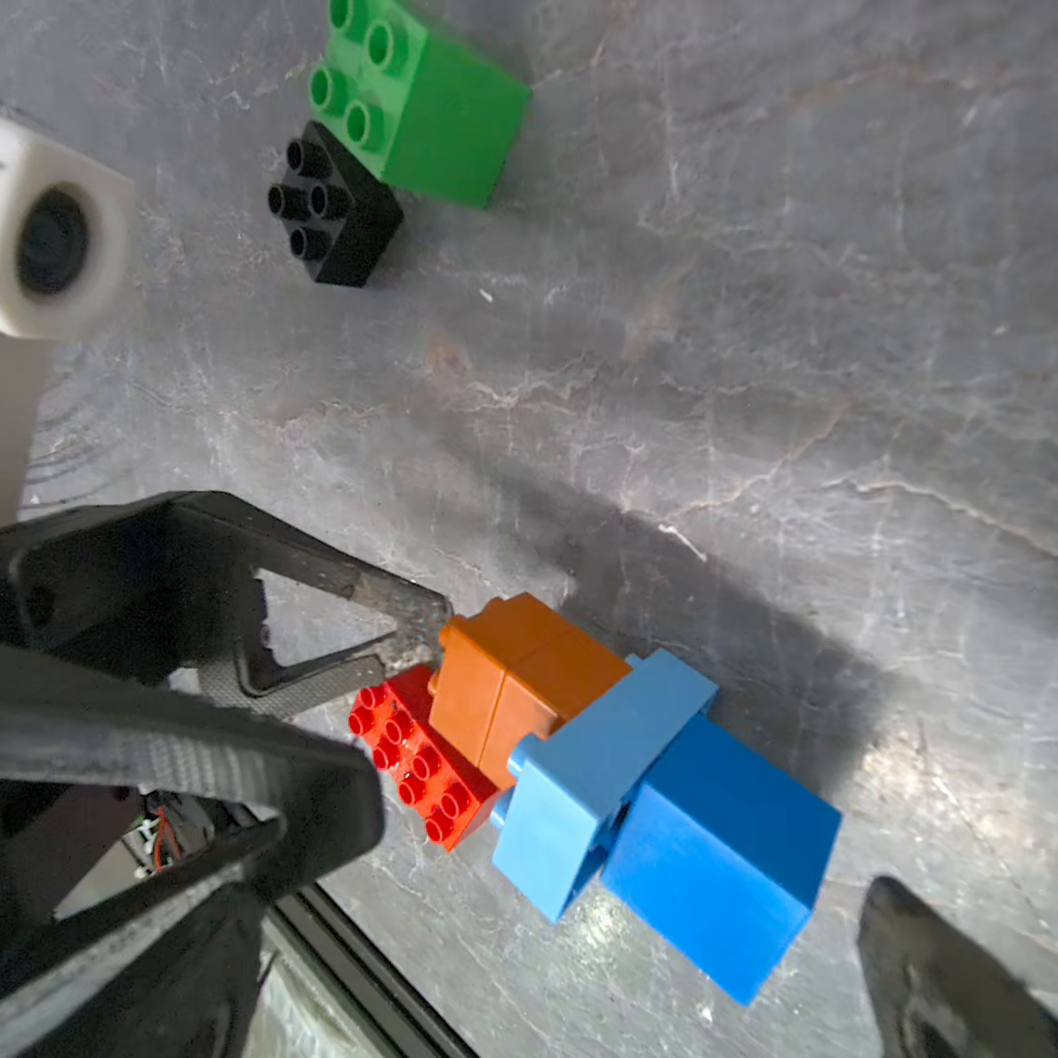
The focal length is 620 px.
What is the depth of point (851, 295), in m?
0.133
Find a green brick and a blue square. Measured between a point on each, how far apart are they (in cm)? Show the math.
Green brick: pixel (421, 106), depth ≈ 14.7 cm
Blue square: pixel (724, 843), depth ≈ 12.4 cm
Difference in the image plane ≈ 16.6 cm
Depth difference = 14.7 - 12.4 = 2.3 cm
Total distance = √(difference in the image plane² + depth difference²) = √(16.6² + 2.3²) = 16.8 cm
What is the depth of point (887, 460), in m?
0.135
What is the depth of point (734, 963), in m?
0.128
